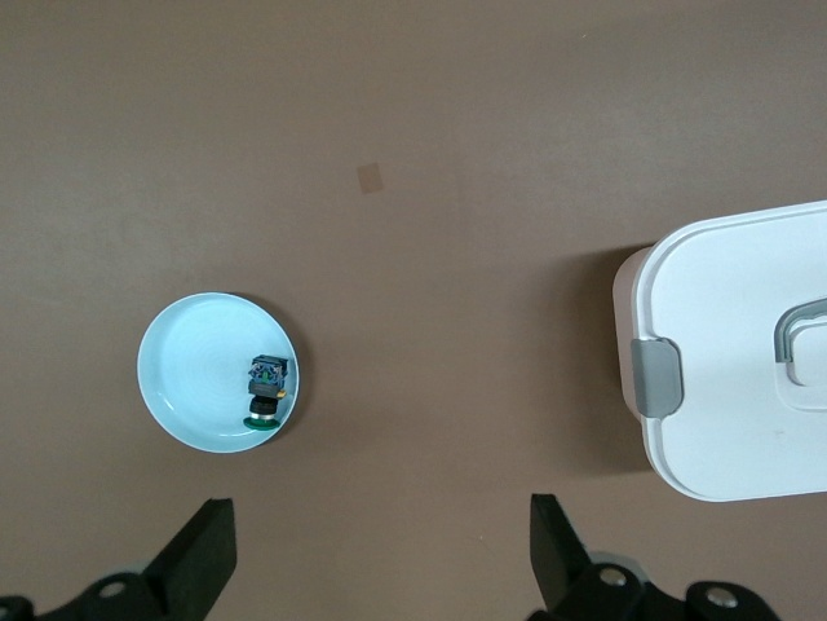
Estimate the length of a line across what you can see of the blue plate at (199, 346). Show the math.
Real span: about 18.1 cm
Opposite edges: (163, 427), (272, 319)
Span in the image = sqrt((272 - 163)^2 + (427 - 319)^2) = 153 px
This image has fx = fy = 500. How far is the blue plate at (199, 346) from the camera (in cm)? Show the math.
Depth = focal length * real span / span in the image = 500 * 18.1 / 153 = 59.2 cm
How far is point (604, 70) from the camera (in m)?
0.518
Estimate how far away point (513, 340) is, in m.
0.560
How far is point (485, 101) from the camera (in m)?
0.527
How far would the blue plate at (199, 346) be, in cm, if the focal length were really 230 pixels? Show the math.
Depth = focal length * real span / span in the image = 230 * 18.1 / 153 = 27.2 cm
